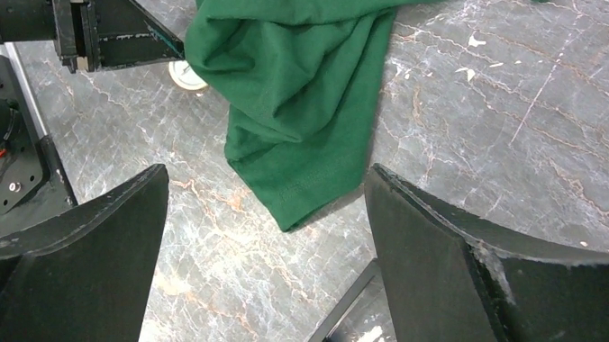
**How far apart are the fingertips and the hem at (x=295, y=171)?**
The hem at (x=295, y=171) is 0.140 meters away.

